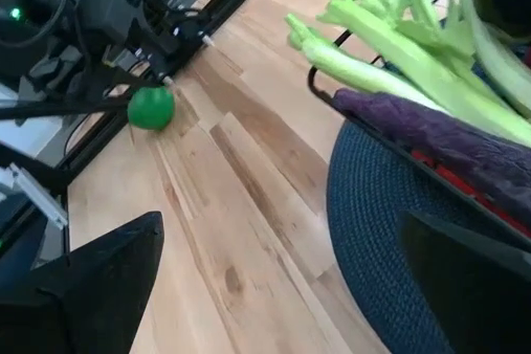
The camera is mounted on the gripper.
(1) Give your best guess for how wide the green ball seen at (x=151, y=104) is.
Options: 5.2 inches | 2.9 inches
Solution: 2.9 inches
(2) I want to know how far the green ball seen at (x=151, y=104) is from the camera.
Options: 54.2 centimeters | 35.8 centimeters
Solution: 54.2 centimeters
